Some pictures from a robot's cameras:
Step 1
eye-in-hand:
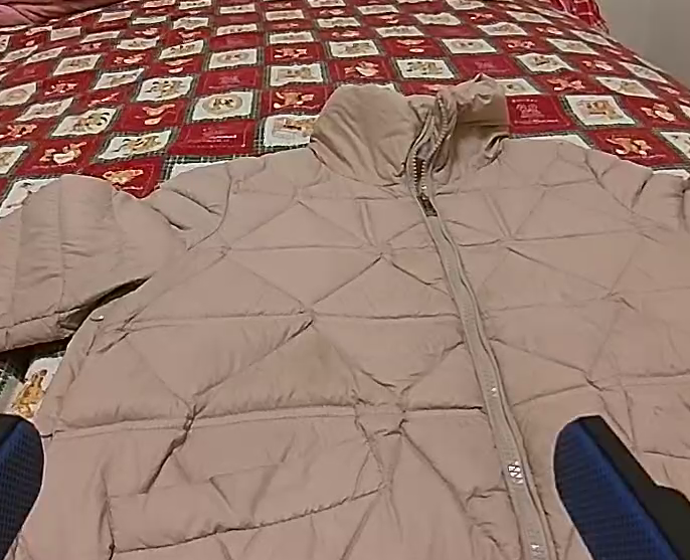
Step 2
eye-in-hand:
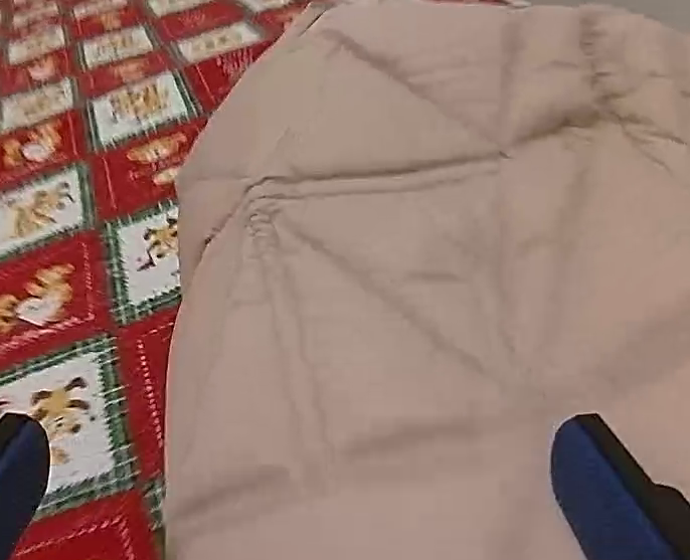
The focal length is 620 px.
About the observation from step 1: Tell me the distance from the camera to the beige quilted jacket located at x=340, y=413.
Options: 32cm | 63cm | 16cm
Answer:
32cm
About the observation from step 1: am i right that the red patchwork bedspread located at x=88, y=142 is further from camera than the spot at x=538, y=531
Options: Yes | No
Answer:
Yes
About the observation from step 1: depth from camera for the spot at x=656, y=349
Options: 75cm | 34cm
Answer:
34cm
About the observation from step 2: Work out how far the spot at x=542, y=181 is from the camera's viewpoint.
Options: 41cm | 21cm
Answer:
21cm
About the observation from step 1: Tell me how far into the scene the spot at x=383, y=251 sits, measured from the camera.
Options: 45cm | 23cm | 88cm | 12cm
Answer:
45cm
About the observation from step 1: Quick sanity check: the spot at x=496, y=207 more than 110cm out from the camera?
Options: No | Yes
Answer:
No
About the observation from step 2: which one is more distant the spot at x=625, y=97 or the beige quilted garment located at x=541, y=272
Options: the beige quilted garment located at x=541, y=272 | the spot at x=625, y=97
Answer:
the spot at x=625, y=97
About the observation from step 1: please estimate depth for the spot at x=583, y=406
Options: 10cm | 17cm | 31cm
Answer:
31cm
